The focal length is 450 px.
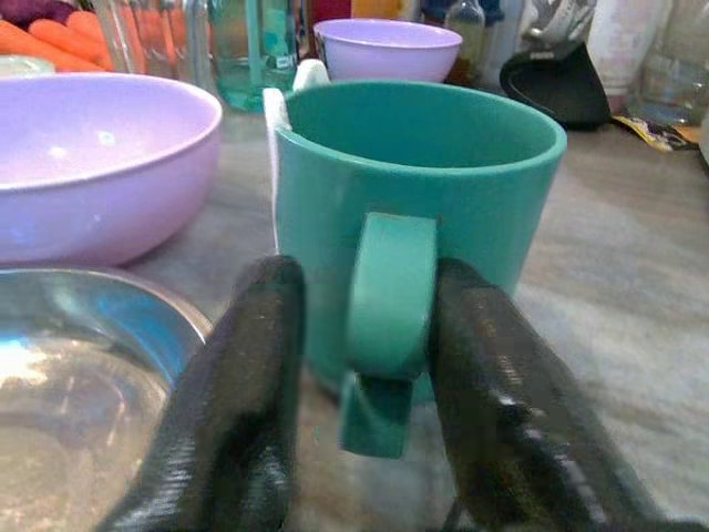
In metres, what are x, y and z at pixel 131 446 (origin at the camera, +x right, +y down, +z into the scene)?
(-0.065, 0.054, 0.132)

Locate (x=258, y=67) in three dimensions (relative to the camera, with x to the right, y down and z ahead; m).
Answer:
(-0.083, -0.168, 0.392)

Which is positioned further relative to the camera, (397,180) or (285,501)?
(397,180)

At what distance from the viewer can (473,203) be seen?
0.338 ft

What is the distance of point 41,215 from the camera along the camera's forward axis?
16.0 centimetres

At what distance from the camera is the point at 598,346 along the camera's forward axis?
0.19 meters

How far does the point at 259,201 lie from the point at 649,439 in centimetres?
22.5

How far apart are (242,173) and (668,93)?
409 millimetres

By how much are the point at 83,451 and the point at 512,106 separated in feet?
0.57

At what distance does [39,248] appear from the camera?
16.9 centimetres

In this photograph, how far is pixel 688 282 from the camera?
9.05 inches

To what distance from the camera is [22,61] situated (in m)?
0.34

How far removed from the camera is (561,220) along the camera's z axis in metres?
0.28

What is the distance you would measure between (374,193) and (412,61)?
334 mm

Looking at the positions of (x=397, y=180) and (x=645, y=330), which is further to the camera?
(x=645, y=330)

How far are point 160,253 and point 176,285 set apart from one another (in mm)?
31

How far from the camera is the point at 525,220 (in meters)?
0.12

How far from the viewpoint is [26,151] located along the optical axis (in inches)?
9.64

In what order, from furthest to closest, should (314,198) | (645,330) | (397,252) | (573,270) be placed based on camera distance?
(573,270) > (645,330) > (314,198) > (397,252)

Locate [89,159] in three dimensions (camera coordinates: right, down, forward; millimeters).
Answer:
(-150, -58, 256)

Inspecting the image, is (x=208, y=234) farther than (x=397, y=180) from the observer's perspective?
Yes

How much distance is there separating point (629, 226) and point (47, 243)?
0.30 meters

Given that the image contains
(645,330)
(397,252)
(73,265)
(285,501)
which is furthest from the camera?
(645,330)
